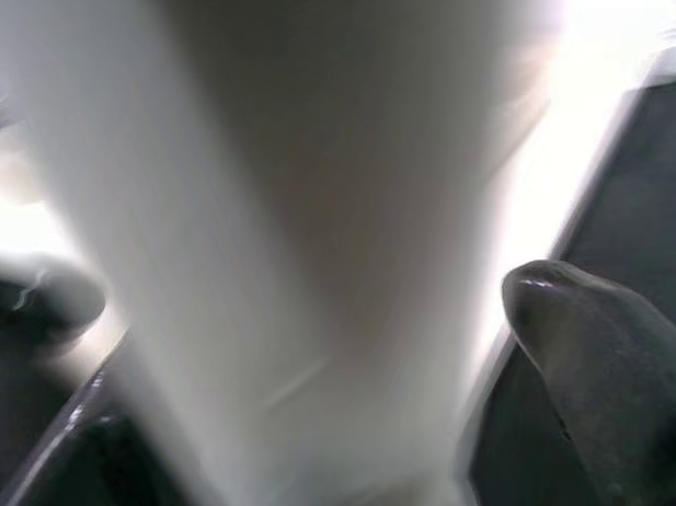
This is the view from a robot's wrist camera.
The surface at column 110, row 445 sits 6 cm from the camera.
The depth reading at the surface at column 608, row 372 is 6 cm.
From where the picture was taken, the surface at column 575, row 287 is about 8 cm away.
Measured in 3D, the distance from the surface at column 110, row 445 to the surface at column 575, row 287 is 8 cm.
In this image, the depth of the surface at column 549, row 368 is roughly 8 cm.
